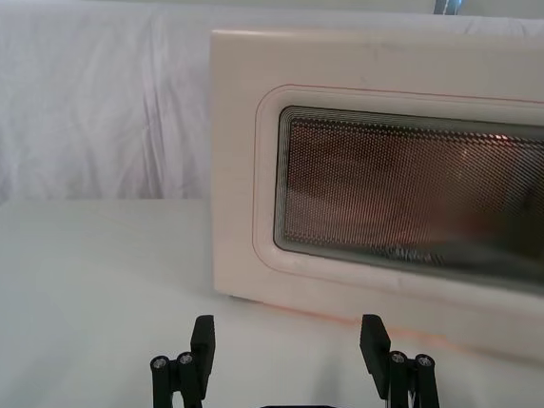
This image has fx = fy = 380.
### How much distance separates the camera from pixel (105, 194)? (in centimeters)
67.7 centimeters

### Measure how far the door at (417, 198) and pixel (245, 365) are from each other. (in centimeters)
19.5 centimeters

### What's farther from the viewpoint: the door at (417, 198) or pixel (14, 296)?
pixel (14, 296)

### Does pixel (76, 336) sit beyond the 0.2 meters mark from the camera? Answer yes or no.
yes

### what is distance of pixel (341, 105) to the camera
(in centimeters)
28.8 centimeters

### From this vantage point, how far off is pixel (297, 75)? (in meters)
0.289 meters

